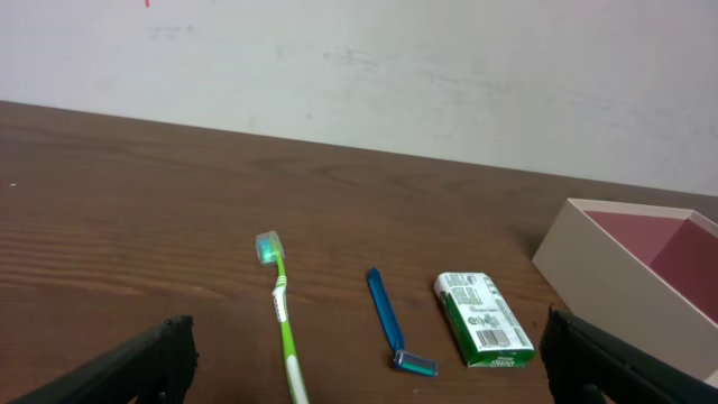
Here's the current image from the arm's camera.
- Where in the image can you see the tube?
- I can't answer that: there isn't a tube in the photo.
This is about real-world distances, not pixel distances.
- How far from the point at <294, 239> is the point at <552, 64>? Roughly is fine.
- Estimated: 499 mm.
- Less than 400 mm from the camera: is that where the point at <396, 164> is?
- no
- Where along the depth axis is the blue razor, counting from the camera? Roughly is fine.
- It's roughly 309 mm from the lens.
